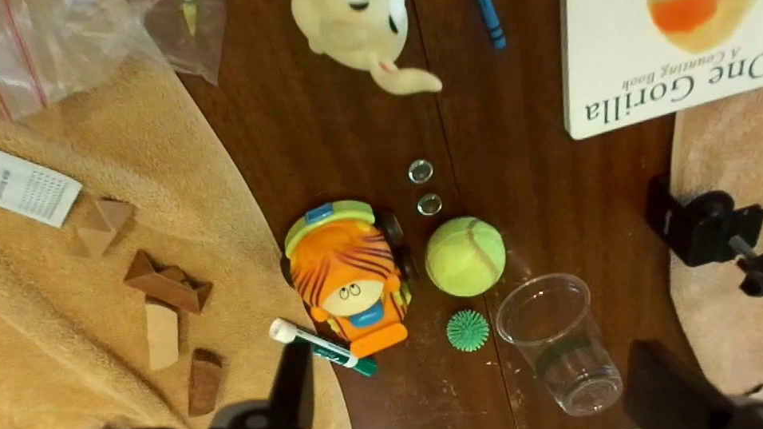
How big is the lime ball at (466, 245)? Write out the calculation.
Real size ≈ 6.2 cm
Opposite edges: (466, 216), (466, 296)
Apparent size = 296 - 216 = 80 px
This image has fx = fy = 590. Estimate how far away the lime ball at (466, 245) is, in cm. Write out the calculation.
Depth = focal length · real size / apparent size = 590 · 6.2 / 80 = 45.7 cm
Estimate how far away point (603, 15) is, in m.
0.381
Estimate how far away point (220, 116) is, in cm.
39.2
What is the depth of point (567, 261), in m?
0.537
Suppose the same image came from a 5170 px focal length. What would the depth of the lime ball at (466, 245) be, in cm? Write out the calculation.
Depth = focal length · real size / apparent size = 5170 · 6.2 / 80 = 400.7 cm
